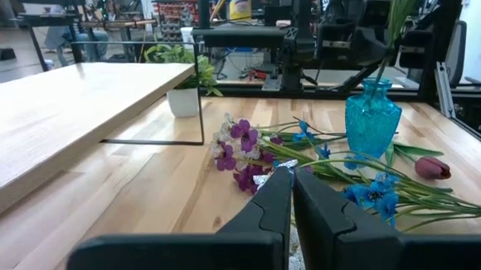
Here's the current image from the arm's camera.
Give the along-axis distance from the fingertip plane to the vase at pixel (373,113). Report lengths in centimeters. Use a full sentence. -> Along where the gripper points, the separation between its tips and the vase at pixel (373,113) is 30.4 cm.
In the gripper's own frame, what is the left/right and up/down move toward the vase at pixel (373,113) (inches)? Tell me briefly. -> Shift 6.0 in right and 2.3 in down.
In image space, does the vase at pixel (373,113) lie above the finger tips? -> Yes.
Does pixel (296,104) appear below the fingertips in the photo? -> No.
